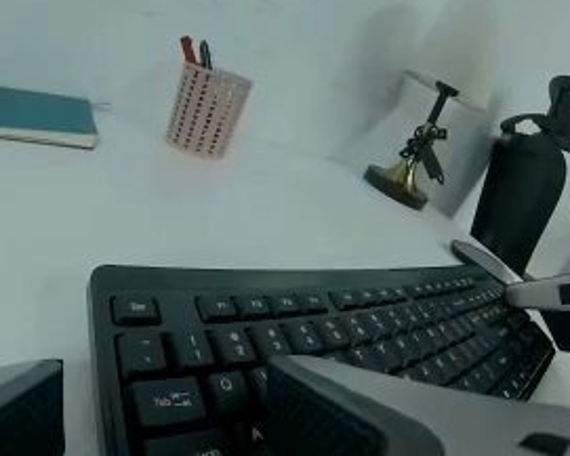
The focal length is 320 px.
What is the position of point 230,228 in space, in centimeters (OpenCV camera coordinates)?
(-4.3, 0.0, 25.5)

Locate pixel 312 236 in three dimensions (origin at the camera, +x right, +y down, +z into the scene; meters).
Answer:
(0.026, 0.008, 0.310)

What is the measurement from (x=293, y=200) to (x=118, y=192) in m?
0.200

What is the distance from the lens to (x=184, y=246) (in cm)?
20.6

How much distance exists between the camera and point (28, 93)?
27.2cm

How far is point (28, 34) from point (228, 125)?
272 mm

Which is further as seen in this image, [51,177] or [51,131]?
[51,131]

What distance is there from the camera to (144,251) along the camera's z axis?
18.3 cm

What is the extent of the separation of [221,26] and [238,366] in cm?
42.9

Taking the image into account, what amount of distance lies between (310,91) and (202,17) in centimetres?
22.3

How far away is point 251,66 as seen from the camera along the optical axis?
0.440 m

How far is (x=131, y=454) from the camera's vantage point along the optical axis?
8.1cm

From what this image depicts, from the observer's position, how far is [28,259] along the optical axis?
0.420ft

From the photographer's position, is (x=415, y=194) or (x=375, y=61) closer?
(x=375, y=61)

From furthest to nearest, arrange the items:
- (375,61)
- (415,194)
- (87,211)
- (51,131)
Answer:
(415,194), (375,61), (51,131), (87,211)

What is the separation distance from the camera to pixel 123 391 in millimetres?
85

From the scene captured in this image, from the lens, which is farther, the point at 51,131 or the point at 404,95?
the point at 404,95

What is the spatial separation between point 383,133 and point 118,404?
705 millimetres

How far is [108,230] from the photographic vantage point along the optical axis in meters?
0.181

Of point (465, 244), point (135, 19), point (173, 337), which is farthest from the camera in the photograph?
point (465, 244)

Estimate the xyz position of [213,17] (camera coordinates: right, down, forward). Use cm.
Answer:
(-8.1, -28.3, 36.8)

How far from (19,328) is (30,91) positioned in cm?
34.2

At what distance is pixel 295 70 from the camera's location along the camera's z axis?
1.587 ft
